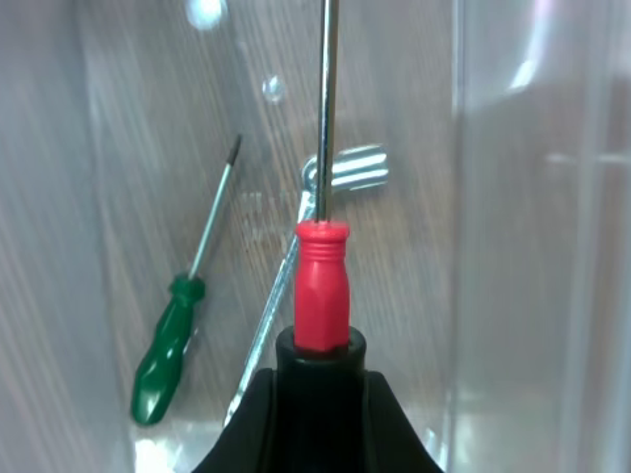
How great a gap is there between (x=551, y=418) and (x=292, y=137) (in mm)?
198

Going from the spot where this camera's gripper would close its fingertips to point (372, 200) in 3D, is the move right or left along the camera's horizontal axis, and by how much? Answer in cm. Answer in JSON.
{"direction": "right", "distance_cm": 2.6}

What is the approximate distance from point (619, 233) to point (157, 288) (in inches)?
8.91

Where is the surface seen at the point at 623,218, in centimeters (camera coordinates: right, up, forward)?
(15.1, 0.9, 20.5)

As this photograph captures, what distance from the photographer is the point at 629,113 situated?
0.196 meters

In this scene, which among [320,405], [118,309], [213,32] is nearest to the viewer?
[320,405]

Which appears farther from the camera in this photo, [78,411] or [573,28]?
[78,411]

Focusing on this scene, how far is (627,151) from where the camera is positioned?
19.9cm

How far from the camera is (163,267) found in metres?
0.201

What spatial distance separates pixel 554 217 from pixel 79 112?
224 millimetres

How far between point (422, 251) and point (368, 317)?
0.041 metres

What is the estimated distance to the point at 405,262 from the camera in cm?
20.4

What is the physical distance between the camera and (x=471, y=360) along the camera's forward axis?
0.215m

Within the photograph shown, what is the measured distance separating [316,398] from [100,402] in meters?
0.176

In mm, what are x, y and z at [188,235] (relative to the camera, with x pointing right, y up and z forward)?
(-59, 0, 199)

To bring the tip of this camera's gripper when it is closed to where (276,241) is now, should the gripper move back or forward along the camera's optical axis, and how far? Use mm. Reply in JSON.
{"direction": "forward", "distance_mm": 105}

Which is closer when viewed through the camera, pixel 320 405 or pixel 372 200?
pixel 320 405

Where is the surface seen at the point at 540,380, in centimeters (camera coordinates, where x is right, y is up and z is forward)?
(11.7, -7.5, 21.9)

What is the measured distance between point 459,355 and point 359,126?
0.124 m

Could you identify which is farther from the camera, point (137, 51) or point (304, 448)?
point (137, 51)

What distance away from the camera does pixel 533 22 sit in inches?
7.37

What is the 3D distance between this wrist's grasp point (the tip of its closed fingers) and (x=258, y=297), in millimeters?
114

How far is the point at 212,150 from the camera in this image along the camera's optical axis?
19.2 centimetres

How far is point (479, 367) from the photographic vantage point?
0.216m

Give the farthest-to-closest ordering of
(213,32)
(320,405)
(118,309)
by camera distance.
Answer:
(118,309)
(213,32)
(320,405)

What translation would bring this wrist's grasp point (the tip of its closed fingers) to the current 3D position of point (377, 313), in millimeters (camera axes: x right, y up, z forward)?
(30, -3, 114)

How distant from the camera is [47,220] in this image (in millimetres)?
195
